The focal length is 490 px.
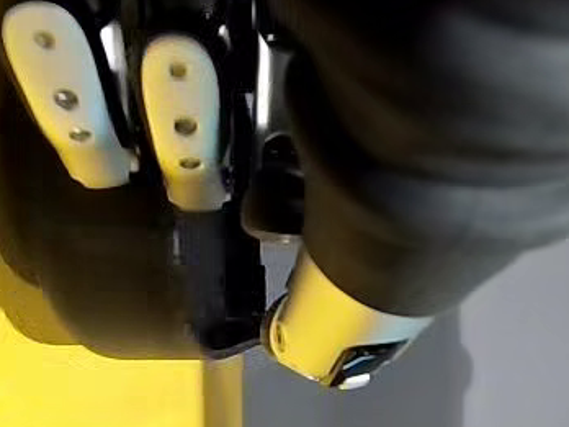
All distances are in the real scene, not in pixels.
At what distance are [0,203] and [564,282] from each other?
0.77 metres

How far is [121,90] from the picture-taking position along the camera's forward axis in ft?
0.35

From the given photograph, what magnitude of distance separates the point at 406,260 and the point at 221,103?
58 millimetres

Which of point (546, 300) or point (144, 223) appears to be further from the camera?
point (546, 300)

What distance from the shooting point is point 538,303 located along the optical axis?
72.9 cm

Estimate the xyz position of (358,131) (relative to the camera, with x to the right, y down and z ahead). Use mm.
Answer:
(10, -10, 66)

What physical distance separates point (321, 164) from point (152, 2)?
0.05 metres

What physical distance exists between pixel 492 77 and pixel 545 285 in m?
0.78

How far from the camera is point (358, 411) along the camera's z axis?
700 millimetres

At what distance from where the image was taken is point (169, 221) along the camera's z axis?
0.434 ft

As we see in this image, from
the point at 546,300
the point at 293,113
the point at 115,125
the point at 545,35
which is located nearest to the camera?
the point at 545,35

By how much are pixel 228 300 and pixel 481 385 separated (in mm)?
681

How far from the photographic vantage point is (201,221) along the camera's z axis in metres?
0.13

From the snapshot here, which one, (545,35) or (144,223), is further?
(144,223)

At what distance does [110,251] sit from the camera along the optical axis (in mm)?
135

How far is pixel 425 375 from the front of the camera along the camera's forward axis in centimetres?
71.1

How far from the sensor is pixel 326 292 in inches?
3.43

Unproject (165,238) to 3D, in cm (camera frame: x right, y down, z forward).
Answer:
(-3.2, 0.7, 13.3)

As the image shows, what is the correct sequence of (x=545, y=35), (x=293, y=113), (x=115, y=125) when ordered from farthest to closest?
1. (x=115, y=125)
2. (x=293, y=113)
3. (x=545, y=35)

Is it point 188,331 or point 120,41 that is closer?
point 120,41

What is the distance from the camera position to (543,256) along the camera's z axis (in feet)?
2.43

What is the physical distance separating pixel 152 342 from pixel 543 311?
72.5cm

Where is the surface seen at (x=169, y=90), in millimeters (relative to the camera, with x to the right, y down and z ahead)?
(-24, -25, 103)
